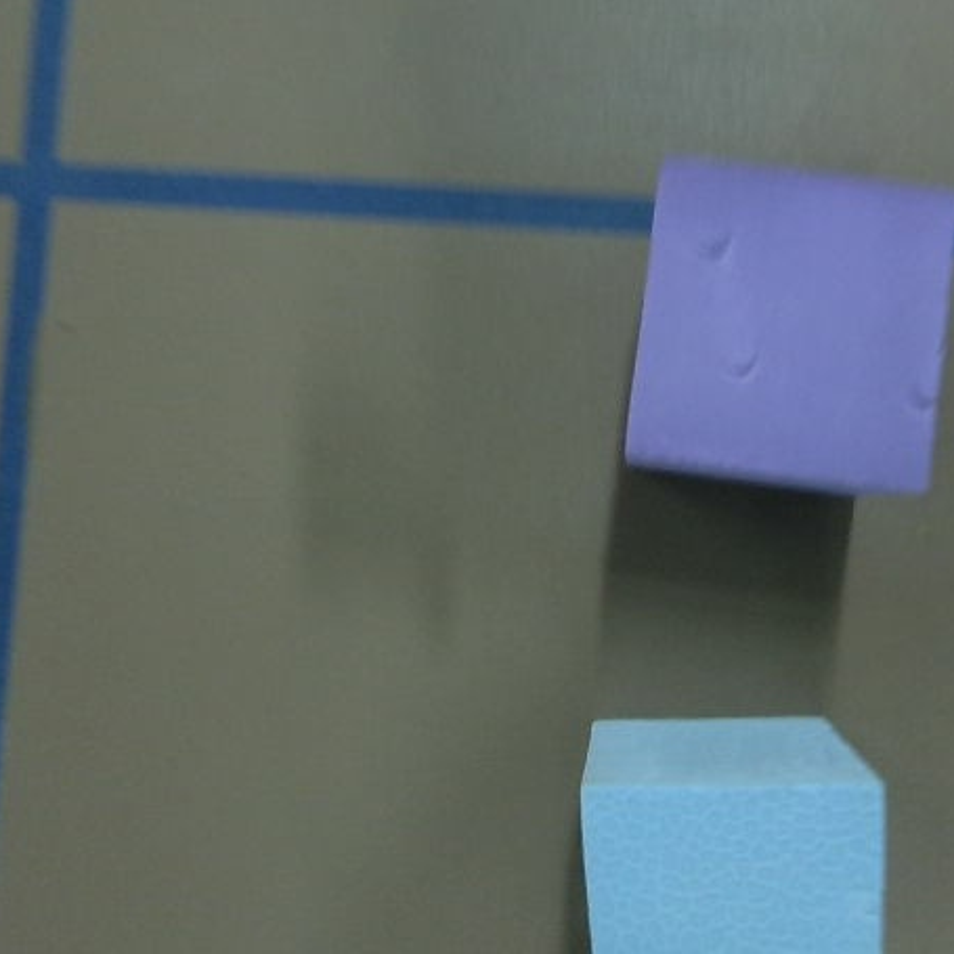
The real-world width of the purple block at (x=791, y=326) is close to 7 centimetres.
